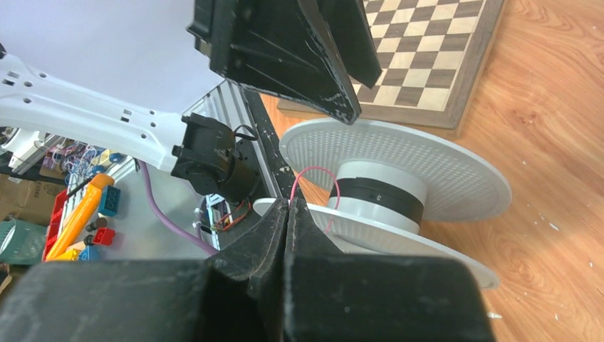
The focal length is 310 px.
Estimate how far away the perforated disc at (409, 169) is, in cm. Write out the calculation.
Actual span ~ 16.8 cm
Endpoints: (292, 126), (507, 206)
Span in pixels = sqrt((507 - 292)**2 + (206 - 126)**2) = 229 px
Depth = focal length * actual span / span in pixels = 310 * 16.8 / 229 = 22.7 cm
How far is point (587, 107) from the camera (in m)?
0.312
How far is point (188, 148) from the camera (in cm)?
37.6
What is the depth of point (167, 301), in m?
0.031
